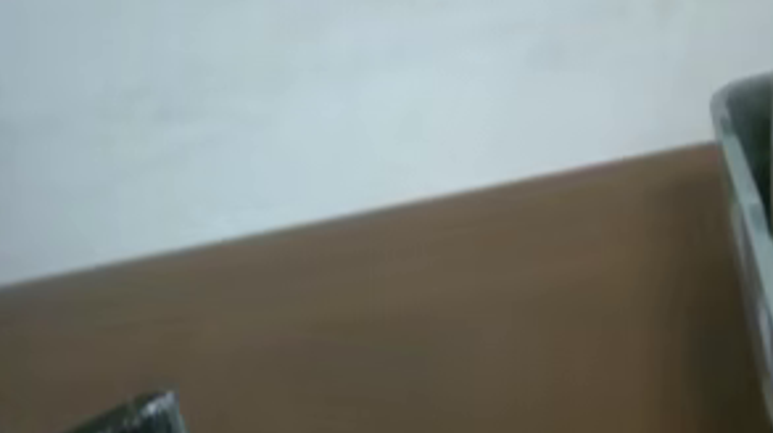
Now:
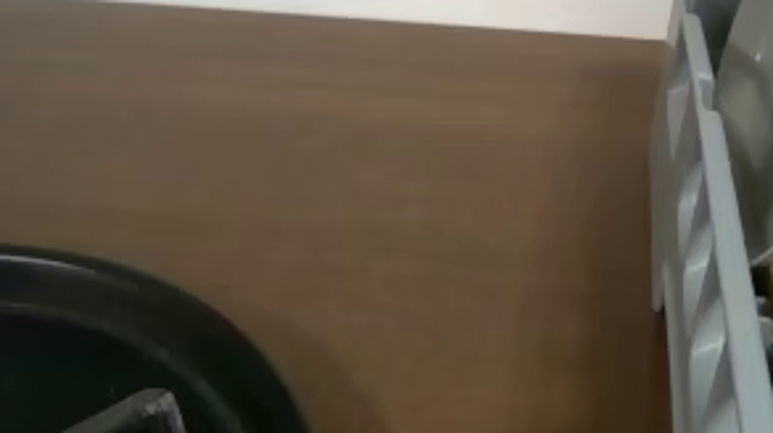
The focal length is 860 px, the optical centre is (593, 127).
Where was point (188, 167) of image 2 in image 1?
[330, 383]
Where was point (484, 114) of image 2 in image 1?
[575, 261]
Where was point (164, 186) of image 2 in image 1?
[314, 406]
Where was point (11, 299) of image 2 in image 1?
out of view
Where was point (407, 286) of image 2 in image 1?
out of view
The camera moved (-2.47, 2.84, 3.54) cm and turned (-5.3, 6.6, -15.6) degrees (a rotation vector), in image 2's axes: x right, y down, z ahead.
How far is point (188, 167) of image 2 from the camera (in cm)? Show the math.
In image 1: (330, 383)
Lens distortion: small
With the camera's turn undone = (330, 383) rotated by (5.3, -6.6, 15.6) degrees = (173, 214)
Shift in y = 214 - 167 = 47 px
Pixels from centre = 214 - 127 = 87 px
Depth = (focal length * move down - pixels from centre * move ahead) / shift = (860 * 2.84 - 87 * 3.54) / 47 = (2442.4 - 307.98) / 47 = 2134.42 / 47 = 45.4 cm
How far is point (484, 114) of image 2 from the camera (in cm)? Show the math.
In image 1: (575, 261)
Lens distortion: small
With the camera's turn undone = (575, 261) rotated by (5.3, -6.6, 15.6) degrees = (452, 159)
Shift in y = 159 - 114 = 45 px
Pixels from centre = 159 - 127 = 32 px
Depth = (focal length * move down - pixels from centre * move ahead) / shift = (860 * 2.84 - 32 * 3.54) / 45 = (2442.4 - 113.28) / 45 = 2329.12 / 45 = 51.8 cm
